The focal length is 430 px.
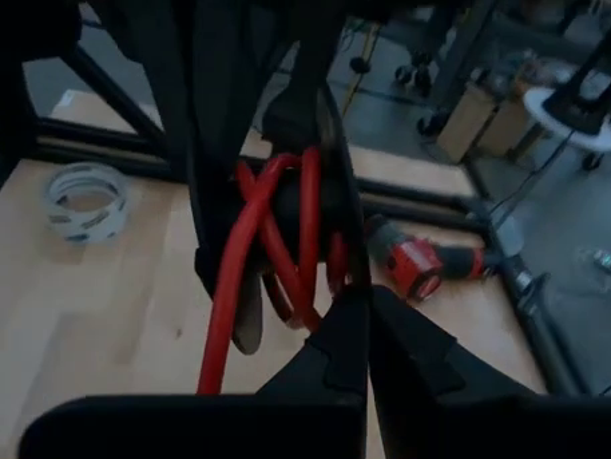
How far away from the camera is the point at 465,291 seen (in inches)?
25.60

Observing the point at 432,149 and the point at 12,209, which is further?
the point at 432,149

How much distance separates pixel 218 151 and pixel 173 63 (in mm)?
26

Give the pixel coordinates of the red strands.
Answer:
[274,241]

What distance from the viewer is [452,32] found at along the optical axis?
8.641ft

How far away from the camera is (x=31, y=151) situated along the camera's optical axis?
0.597 m

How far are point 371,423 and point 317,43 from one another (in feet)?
1.430

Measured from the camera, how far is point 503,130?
2.433m

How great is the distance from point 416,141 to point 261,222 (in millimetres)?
2504

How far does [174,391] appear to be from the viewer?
445mm

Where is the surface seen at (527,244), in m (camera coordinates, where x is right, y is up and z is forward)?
(1.100, -0.073, 2.098)

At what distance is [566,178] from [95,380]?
9.773 ft

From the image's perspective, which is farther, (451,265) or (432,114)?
(432,114)

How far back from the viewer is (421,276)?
0.568m

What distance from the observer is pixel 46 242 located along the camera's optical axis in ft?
1.715

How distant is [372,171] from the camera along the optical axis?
78.8cm

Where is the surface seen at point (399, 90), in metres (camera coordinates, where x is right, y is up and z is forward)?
(0.625, 0.923, 2.861)

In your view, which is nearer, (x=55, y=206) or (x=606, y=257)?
(x=55, y=206)
